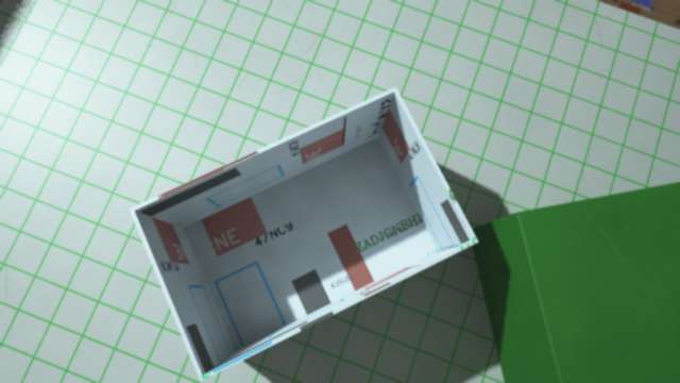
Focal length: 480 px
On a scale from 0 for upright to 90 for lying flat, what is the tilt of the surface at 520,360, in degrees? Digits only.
0
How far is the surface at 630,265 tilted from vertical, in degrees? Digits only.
90
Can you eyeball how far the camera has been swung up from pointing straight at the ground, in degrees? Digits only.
11
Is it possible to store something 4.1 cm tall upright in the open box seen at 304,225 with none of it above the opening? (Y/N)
Y
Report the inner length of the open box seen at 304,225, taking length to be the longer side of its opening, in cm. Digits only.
14.9
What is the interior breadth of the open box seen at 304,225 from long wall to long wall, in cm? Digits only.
8.9
